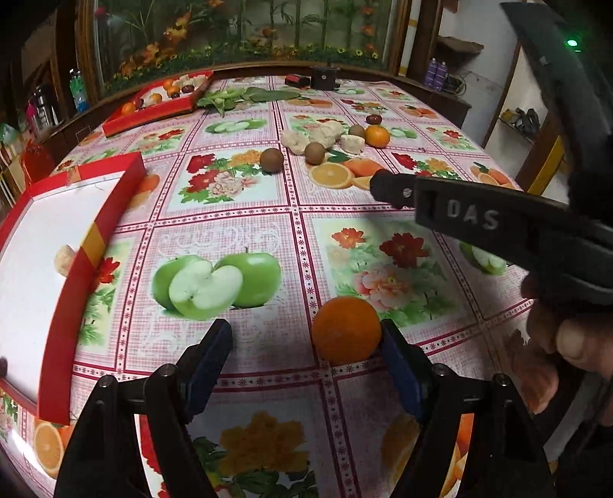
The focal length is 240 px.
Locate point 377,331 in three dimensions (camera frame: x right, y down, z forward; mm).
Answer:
(36, 35, 107)

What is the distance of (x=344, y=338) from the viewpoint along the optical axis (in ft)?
0.338

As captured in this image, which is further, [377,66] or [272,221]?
[377,66]

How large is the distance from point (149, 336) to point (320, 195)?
0.170 m

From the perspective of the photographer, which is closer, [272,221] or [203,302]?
[203,302]

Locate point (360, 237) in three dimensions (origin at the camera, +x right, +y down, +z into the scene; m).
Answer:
(0.042, -0.016, 0.173)

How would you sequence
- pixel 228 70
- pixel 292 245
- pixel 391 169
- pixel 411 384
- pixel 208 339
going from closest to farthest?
1. pixel 411 384
2. pixel 208 339
3. pixel 292 245
4. pixel 391 169
5. pixel 228 70

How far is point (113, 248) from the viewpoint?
0.149 m

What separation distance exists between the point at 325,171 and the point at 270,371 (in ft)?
0.614

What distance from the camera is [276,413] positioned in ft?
0.322

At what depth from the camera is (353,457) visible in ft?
0.277

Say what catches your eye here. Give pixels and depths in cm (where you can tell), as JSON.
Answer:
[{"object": "pale chunk", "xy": [63, 260]}, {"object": "orange", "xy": [346, 330], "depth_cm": 10.4}]

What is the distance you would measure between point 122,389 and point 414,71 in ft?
6.047

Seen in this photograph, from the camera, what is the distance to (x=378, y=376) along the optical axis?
11.2cm

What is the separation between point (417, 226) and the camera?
0.187m

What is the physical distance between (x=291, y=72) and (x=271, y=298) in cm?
129.2

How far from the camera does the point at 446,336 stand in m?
0.128

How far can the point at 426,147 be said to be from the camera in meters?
0.296
